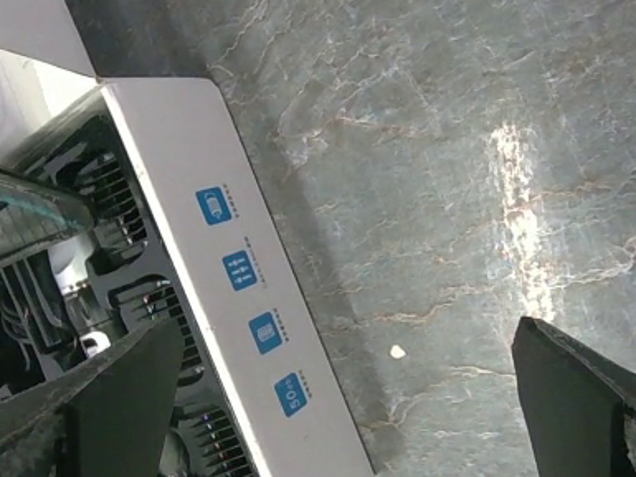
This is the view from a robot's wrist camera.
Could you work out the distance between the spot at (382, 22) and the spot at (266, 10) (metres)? About 0.058 m.
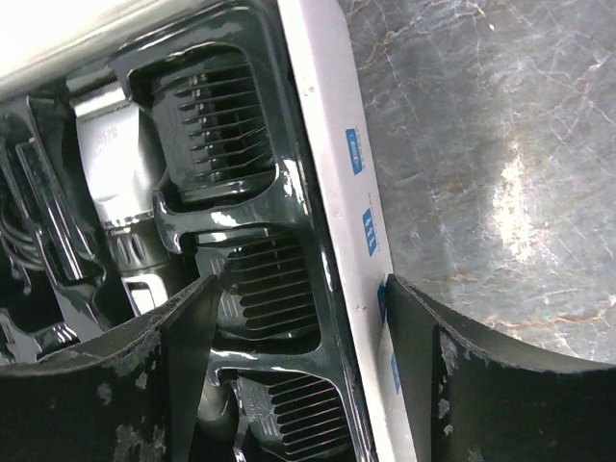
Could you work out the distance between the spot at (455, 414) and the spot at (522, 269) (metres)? About 0.099 m.
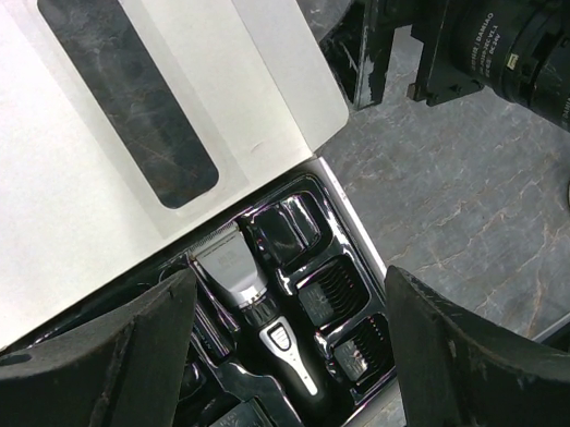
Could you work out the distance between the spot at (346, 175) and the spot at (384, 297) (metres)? About 0.121 m.
